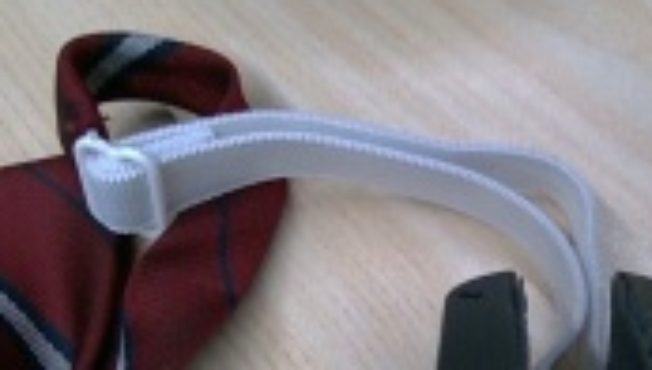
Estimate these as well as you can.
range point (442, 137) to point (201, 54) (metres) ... 0.038
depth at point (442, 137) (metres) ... 0.130
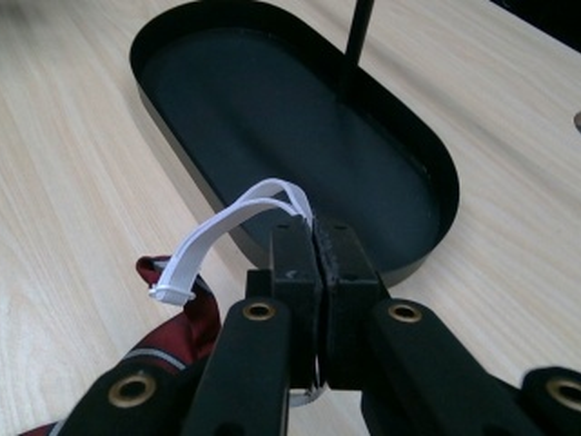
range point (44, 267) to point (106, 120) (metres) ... 0.128
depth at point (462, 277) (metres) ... 0.252
